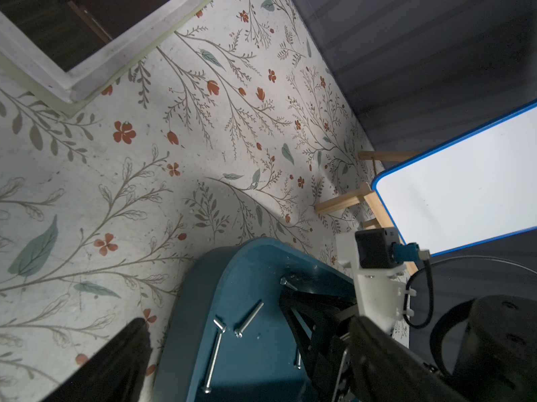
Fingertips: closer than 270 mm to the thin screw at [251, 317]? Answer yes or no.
Yes
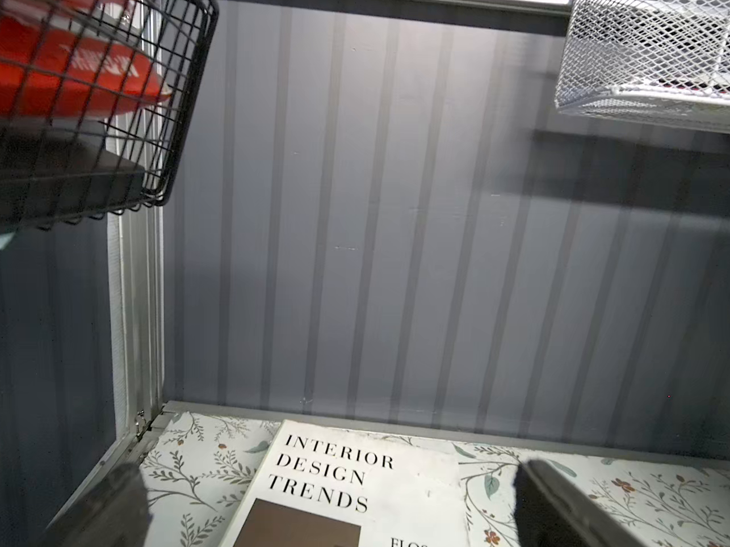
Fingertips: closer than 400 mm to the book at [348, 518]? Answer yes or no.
Yes
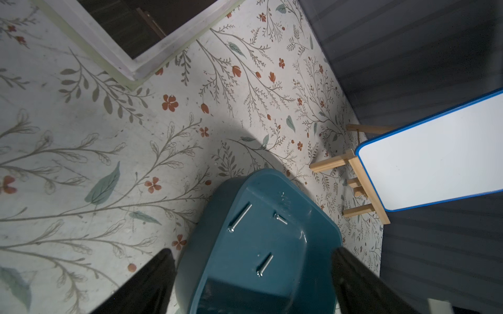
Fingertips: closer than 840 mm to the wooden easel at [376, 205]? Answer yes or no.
Yes
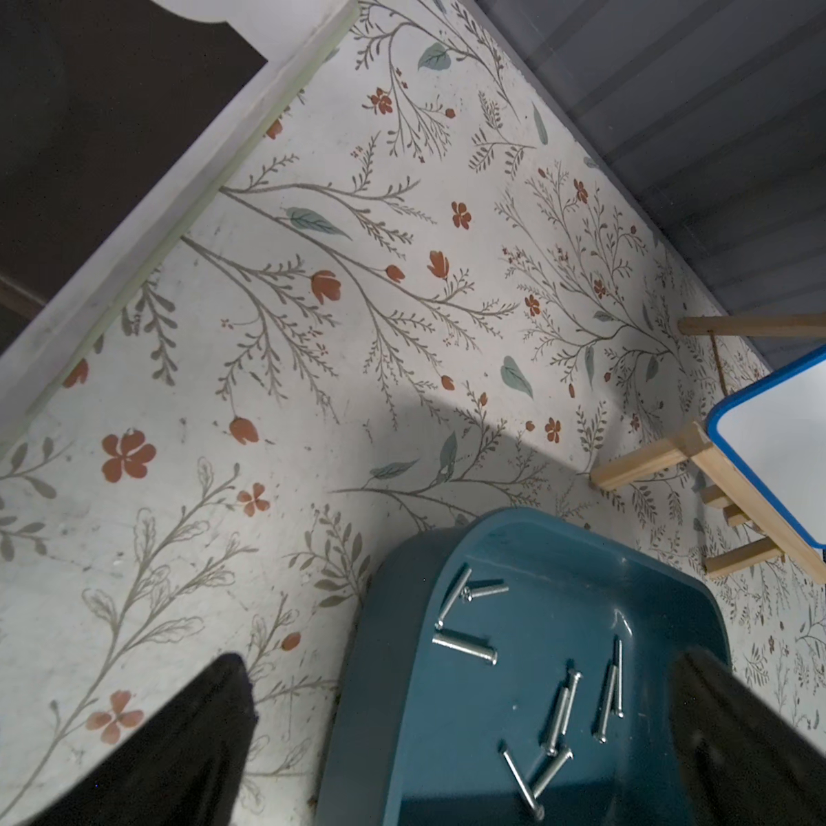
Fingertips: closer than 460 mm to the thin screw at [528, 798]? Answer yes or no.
Yes
